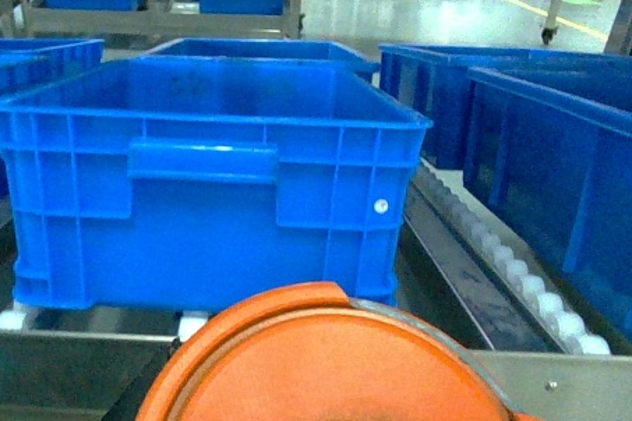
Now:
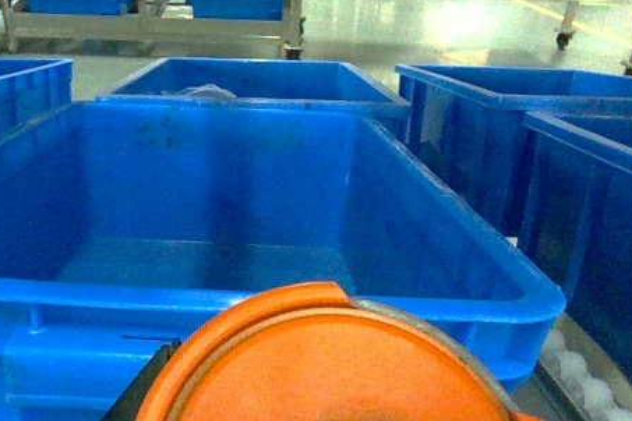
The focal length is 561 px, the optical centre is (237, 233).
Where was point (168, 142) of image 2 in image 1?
[192, 91]
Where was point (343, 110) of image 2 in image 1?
[327, 66]
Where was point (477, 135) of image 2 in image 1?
[436, 91]
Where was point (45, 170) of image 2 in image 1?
[105, 104]
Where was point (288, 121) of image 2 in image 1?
[285, 74]
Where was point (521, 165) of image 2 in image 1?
[467, 110]
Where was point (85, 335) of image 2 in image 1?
[172, 138]
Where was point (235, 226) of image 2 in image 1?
hidden
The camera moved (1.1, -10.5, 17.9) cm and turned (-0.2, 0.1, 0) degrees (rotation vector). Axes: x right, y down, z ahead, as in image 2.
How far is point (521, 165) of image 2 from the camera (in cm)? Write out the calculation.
Match in image 1: (467, 110)
Lens distortion: small
Without the rotation = (467, 110) rotated by (0.2, -0.1, 0) degrees = (466, 108)
Parallax in y = 108 - 165 = -57 px
Pixels from centre = 108 - 233 = -125 px
Depth = (focal length * move down - pixels from centre * move ahead) / parallax = (561 * (-10.5) - (-125) * 17.9) / (-57) = (-5890.5 - (-2237.5)) / (-57) = -3653 / (-57) = 64.1 cm
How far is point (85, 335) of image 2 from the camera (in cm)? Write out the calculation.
Match in image 1: (172, 138)
Lens distortion: small
Without the rotation = (172, 138) rotated by (0.2, -0.1, 0) degrees = (171, 136)
Parallax in y = 136 - 335 = -199 px
Pixels from centre = 136 - 233 = -97 px
Depth = (focal length * move down - pixels from centre * move ahead) / parallax = (561 * (-10.5) - (-97) * 17.9) / (-199) = (-5890.5 - (-1736.3)) / (-199) = -4154.2 / (-199) = 20.9 cm
